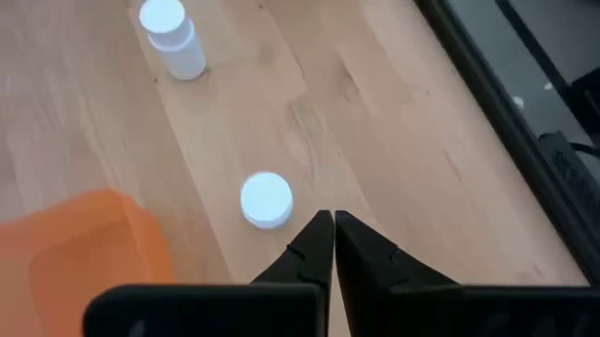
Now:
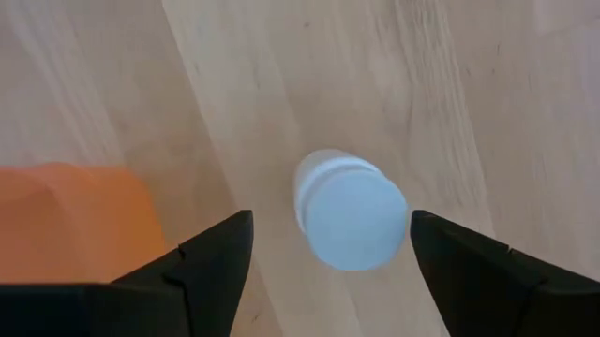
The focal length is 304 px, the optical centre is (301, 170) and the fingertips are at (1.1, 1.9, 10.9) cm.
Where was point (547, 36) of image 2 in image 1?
[379, 116]
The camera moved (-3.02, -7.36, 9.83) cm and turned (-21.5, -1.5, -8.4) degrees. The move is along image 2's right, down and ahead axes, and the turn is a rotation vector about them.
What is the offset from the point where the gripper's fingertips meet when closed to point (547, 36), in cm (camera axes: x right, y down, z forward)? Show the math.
Match in image 1: (379, 116)
Lens distortion: small
Corrected for the turn = (379, 116) rotated by (21.5, 1.5, 8.4) degrees = (417, -2)
Parallax in x = 417 - 547 = -130 px
Pixels from centre = 417 - 301 = 116 px
Depth = (focal length × move right - pixels from centre × move ahead) / parallax = (304 × (-3.02) - 116 × 9.83) / (-130) = (-918.08 - 1140.28) / (-130) = -2058.36 / (-130) = 15.8 cm
Right of the camera ≈ 13.0 cm
Down from the camera ≈ -7.1 cm
From the fingertips = (right, down, depth) - fingertips = (13.0, -7.1, 15.8) - (1.1, 1.9, 10.9) = (11.9, -9.0, 4.9) cm
Between the fingers? no
